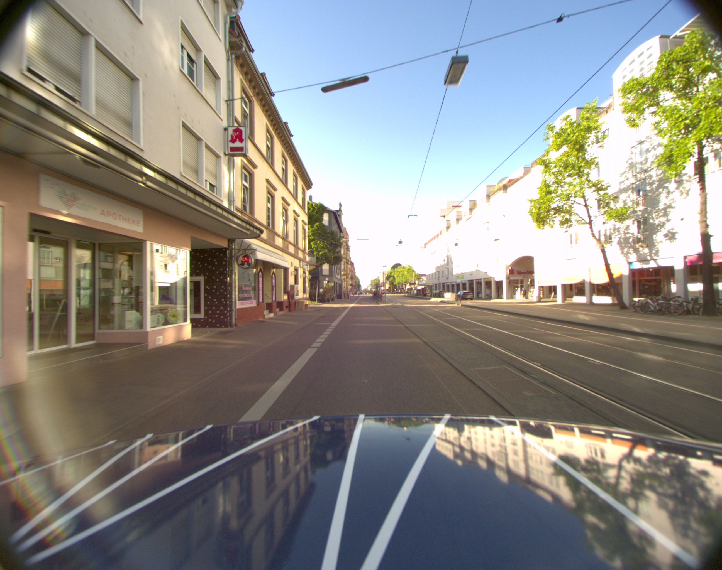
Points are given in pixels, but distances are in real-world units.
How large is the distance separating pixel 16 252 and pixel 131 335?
3.07m

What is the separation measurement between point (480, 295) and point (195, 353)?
52.5 m

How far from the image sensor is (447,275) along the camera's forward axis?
60.7 metres

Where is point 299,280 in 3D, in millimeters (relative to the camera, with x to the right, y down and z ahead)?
(-5173, -613, 20676)

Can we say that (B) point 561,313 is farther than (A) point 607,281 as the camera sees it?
No

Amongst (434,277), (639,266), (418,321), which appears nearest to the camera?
(418,321)

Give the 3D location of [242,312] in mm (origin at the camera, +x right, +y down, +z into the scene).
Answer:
(-5206, 1054, 11001)

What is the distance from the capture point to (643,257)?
1839 centimetres

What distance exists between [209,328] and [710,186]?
27.7 meters

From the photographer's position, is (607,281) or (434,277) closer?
(607,281)

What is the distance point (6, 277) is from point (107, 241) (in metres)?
1.89

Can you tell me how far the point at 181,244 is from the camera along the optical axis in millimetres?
7490

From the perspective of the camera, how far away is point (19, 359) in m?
3.93

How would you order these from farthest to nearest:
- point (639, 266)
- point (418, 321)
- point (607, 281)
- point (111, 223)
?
1. point (607, 281)
2. point (639, 266)
3. point (418, 321)
4. point (111, 223)

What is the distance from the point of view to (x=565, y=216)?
20.7 m

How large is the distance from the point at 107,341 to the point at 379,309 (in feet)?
59.2

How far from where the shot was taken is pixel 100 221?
17.0 ft

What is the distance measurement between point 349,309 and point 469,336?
13.2 metres

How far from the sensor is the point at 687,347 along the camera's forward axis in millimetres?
6829

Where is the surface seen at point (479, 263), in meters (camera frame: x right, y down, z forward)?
(20.63, -4.30, 44.64)

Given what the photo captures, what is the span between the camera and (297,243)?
2063 cm

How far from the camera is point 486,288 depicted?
158 feet
